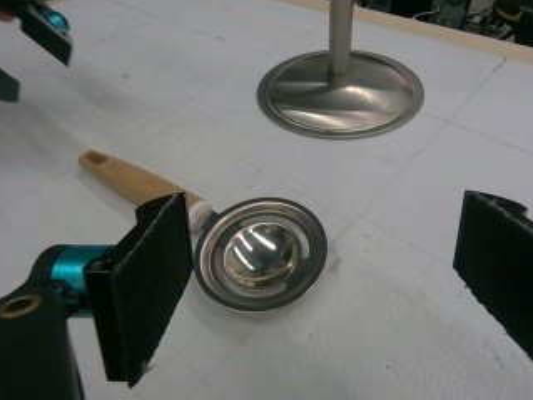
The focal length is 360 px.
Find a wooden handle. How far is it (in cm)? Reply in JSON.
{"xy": [119, 174], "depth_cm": 24.4}
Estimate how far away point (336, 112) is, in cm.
29.1
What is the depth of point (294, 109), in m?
0.30
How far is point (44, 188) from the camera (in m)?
0.26
